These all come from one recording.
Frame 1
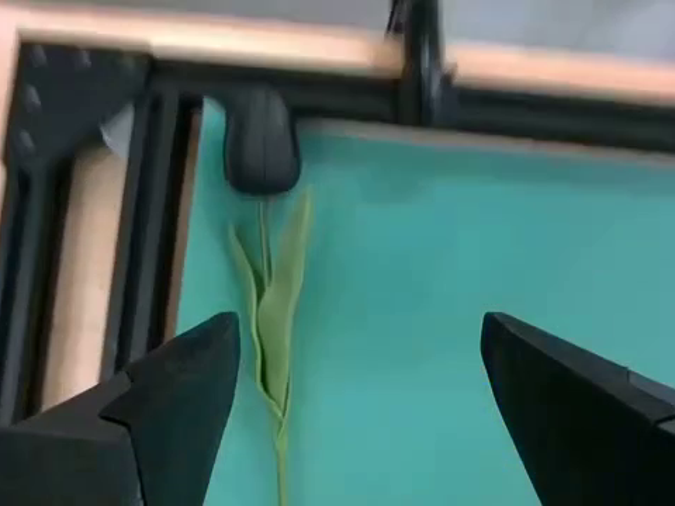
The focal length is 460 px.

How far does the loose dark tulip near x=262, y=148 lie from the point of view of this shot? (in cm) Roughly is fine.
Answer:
19 cm
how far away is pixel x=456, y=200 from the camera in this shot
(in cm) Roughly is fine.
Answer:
22 cm
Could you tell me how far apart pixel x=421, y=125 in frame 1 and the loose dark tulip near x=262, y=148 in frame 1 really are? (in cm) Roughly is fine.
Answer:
7 cm
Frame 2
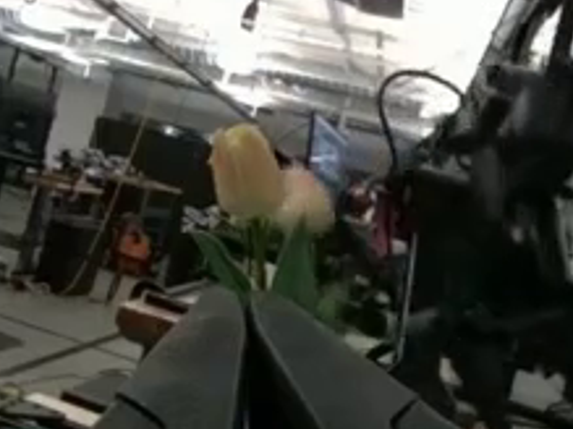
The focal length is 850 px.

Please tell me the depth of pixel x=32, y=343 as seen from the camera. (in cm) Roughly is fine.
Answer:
416 cm
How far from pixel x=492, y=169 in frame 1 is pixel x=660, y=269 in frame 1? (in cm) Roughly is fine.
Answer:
9 cm
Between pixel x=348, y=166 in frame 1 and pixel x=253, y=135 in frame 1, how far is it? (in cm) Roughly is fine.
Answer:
5 cm
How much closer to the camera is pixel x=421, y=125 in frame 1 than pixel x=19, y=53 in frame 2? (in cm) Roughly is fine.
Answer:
502 cm
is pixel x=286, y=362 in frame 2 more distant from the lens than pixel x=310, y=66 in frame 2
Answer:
no
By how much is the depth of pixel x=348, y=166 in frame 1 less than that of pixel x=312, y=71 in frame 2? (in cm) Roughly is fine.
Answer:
519 cm
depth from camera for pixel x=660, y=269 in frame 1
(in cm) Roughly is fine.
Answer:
21 cm
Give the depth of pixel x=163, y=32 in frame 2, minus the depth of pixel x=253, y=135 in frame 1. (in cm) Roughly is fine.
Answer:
510 cm
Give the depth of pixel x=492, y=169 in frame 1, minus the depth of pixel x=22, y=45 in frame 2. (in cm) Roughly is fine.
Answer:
-499 cm
